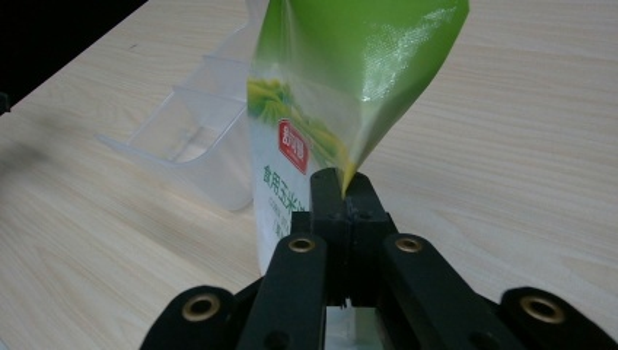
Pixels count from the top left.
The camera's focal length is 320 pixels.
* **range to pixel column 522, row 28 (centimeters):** 35
